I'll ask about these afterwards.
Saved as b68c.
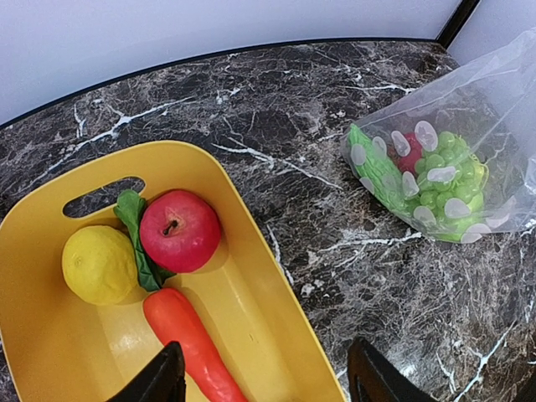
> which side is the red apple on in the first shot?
left
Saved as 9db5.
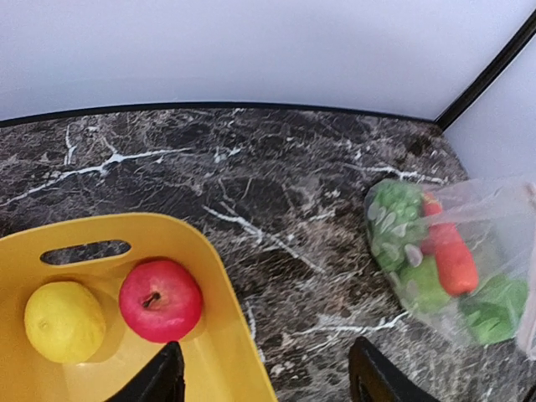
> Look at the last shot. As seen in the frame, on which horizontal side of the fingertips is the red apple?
left
